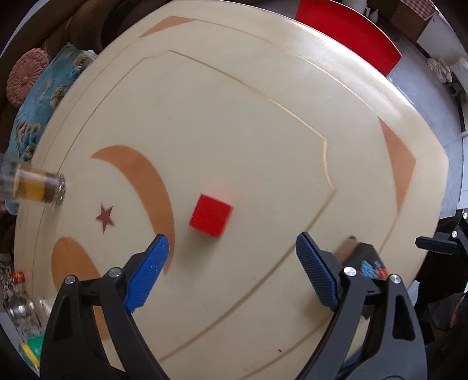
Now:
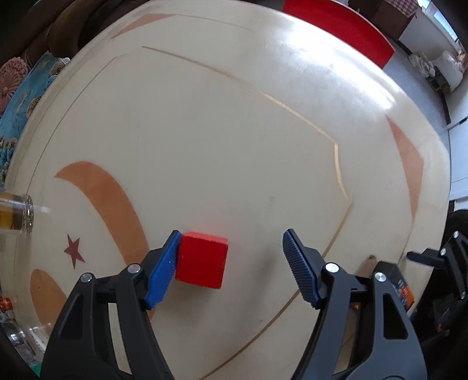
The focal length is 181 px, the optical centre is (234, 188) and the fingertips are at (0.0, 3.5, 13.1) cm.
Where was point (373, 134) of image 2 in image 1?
[363, 134]
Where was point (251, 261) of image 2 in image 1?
[249, 225]
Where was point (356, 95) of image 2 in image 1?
[349, 99]
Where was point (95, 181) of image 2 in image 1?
[130, 160]
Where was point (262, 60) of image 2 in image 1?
[267, 66]
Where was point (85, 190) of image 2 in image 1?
[120, 167]
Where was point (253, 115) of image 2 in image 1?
[257, 115]
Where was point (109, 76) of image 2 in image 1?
[140, 74]
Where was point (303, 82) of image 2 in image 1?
[301, 87]
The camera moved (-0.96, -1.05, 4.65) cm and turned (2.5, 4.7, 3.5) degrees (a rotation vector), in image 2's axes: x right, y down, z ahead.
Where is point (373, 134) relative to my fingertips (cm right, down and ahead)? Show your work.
Same point in image 1: (363, 134)
Lens distortion: too large to triangulate
Depth by eye ≈ 14.6 cm
Right of the camera ≈ 15.1 cm
Down from the camera ≈ -5.9 cm
From the fingertips = (right, down, depth) - fingertips = (15.1, -5.9, 14.6) - (0.0, 3.5, 13.1) = (15.1, -9.4, 1.5) cm
Between the fingers? no
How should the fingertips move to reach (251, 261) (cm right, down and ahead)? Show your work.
Same point in image 1: (249, 225)
Lens distortion: too large to triangulate
Depth by eye ≈ 12.6 cm
Right of the camera ≈ 1.3 cm
Down from the camera ≈ 5.4 cm
From the fingertips = (right, down, depth) - fingertips = (1.3, 5.4, 12.6) - (0.0, 3.5, 13.1) = (1.3, 1.9, -0.5) cm
Between the fingers? maybe
